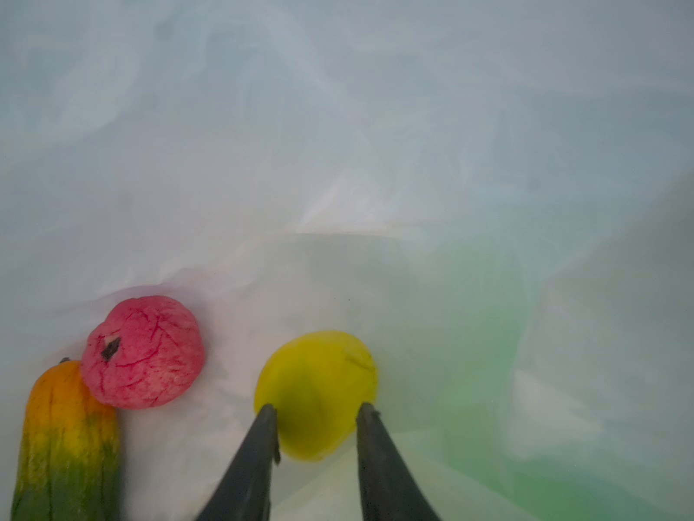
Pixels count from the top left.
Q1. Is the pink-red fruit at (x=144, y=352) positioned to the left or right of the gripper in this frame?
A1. left

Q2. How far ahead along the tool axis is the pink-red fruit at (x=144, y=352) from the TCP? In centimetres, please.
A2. 6.9

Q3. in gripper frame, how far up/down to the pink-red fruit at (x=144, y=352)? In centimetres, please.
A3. 4.1 down

